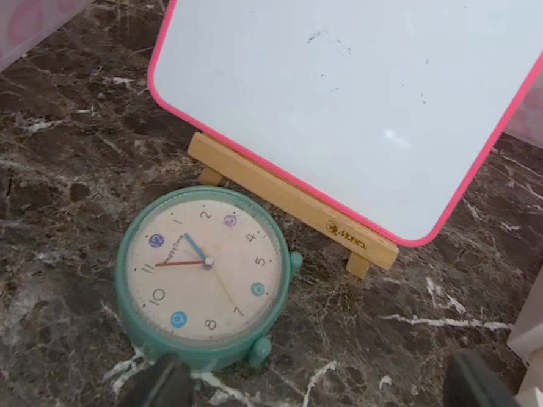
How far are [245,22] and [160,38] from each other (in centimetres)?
7.9

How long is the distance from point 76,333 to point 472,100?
12.12 inches

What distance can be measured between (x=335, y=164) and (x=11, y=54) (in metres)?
0.345

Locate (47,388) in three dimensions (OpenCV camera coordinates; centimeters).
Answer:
(-13.4, 10.2, 28.8)

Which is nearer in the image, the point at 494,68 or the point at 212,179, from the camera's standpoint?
the point at 494,68

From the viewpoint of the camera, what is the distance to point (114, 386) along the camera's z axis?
29.5 cm

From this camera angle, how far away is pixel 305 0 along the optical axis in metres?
0.276

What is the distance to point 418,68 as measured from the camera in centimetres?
26.9

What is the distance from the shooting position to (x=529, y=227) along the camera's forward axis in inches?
17.95

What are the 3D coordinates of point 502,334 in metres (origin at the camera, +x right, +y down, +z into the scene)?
(0.214, 0.111, 0.374)

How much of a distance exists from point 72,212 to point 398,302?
280mm

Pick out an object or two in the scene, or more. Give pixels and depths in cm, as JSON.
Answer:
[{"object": "teal alarm clock", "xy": [203, 276], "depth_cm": 31.4}]

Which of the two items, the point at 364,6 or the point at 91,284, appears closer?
the point at 364,6

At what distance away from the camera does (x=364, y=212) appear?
325 mm

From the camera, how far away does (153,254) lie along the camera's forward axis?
31.3cm

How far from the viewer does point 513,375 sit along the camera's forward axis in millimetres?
356

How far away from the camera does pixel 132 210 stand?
362mm

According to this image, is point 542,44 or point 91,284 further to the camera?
point 91,284
